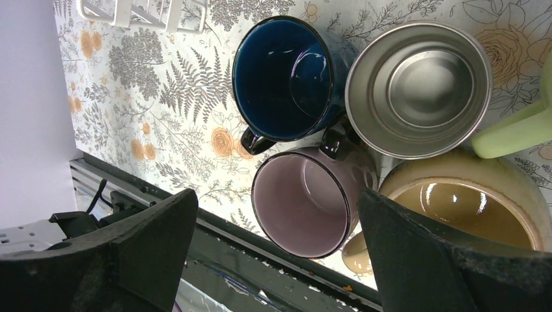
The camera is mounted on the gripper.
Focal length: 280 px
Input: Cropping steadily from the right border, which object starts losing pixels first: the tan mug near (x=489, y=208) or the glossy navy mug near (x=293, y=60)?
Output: the tan mug
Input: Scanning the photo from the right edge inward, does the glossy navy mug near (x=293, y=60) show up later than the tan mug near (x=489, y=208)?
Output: yes
